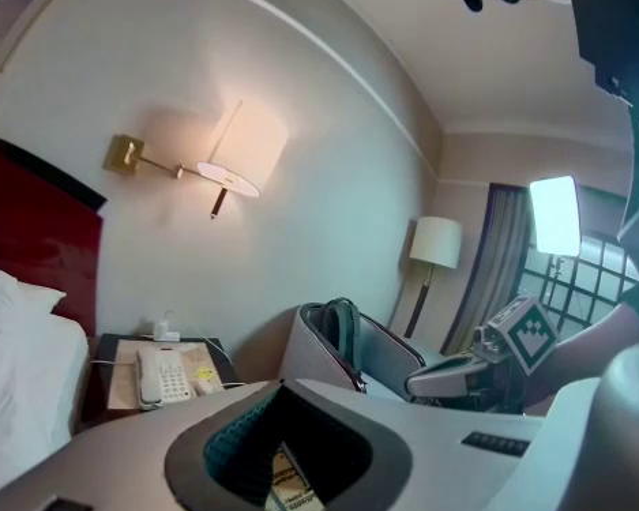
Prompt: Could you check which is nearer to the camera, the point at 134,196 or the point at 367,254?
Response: the point at 134,196

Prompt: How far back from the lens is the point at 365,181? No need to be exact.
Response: 1.37m

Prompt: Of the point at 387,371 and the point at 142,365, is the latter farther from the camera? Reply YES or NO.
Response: NO

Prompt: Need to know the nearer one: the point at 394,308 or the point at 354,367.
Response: the point at 354,367

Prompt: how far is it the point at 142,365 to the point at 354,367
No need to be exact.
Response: 1.06m

